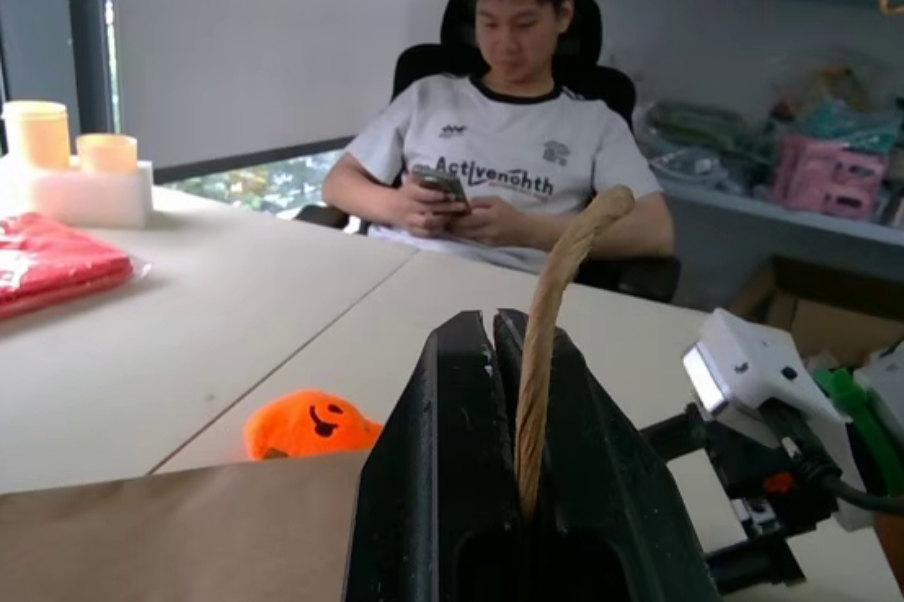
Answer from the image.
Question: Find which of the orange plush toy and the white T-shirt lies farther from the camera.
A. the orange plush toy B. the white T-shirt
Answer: B

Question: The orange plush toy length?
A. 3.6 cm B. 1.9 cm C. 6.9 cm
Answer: C

